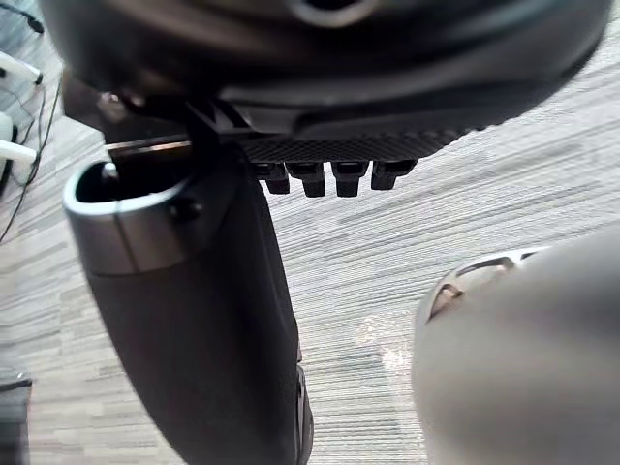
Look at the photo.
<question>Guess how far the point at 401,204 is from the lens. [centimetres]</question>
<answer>57.4 centimetres</answer>
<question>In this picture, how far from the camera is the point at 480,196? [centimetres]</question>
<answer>52.1 centimetres</answer>
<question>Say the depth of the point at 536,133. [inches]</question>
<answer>19.7 inches</answer>
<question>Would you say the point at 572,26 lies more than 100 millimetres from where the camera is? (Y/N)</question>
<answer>N</answer>
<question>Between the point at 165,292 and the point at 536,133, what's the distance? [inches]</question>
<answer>25.0 inches</answer>
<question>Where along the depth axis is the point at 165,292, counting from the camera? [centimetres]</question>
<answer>4.5 centimetres</answer>
